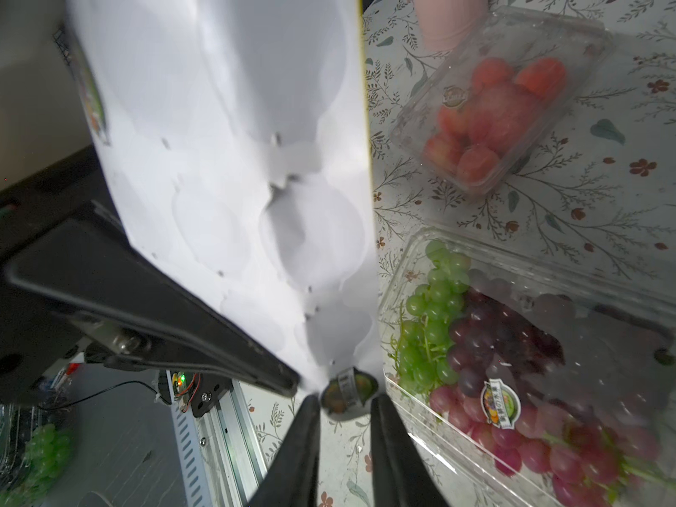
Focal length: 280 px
So how far away from us is the surface at (622, 287) in this picture?
=> About 21.6 cm.
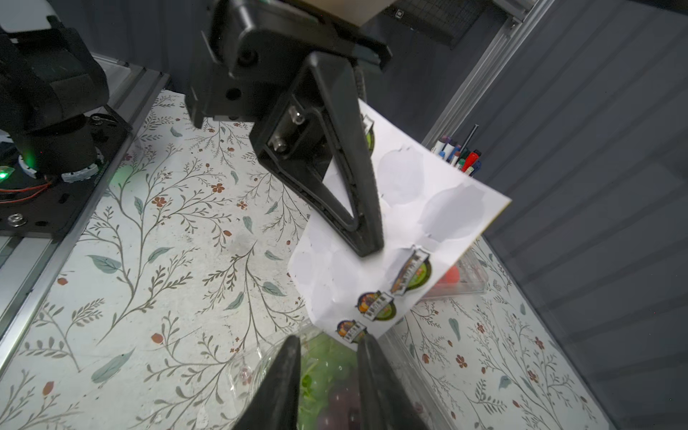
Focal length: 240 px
So how far away from us is the surface at (617, 364) in this picture?
=> About 39.8 cm.
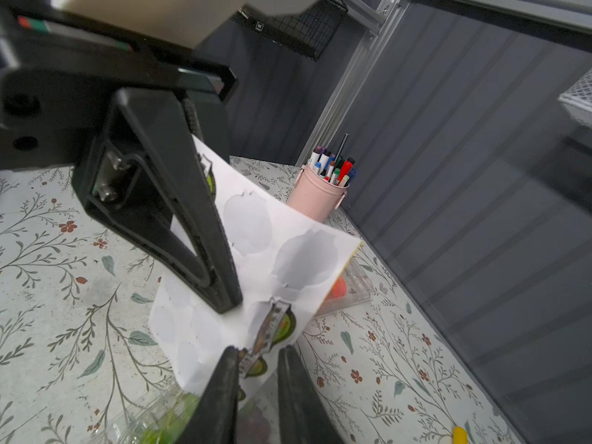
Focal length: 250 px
So how far away from us is the surface at (309, 168) in this picture?
=> About 49.7 cm.
